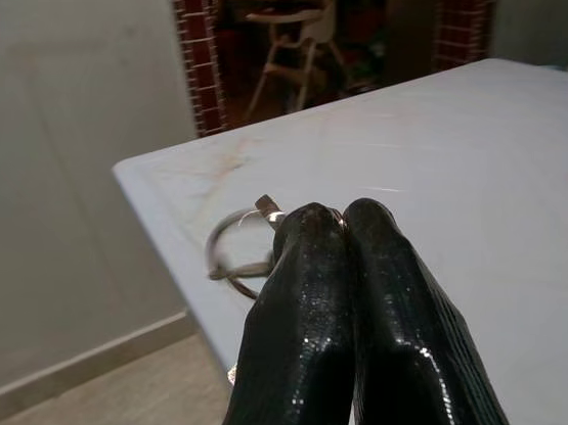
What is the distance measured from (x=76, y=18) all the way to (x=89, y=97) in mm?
149

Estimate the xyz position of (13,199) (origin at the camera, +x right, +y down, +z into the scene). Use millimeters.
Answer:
(-551, -27, 866)

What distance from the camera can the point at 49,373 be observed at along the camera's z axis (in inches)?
41.16

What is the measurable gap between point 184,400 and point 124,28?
84.6 centimetres

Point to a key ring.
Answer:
(235,254)

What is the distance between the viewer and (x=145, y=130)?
0.913 metres

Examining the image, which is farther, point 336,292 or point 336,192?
point 336,192

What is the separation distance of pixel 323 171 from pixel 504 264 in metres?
0.211

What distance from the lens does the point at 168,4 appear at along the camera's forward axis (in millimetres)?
836

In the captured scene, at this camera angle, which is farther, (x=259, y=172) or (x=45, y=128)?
(x=45, y=128)

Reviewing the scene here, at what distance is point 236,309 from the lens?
0.290m

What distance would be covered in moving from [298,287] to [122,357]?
1.195 metres

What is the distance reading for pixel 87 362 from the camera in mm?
1079

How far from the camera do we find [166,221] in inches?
15.52

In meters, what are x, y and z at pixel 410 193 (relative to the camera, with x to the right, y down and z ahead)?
(0.123, -0.018, 0.400)

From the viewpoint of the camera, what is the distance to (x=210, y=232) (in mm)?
371

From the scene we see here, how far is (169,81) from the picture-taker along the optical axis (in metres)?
0.892

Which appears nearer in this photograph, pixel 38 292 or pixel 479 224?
pixel 479 224
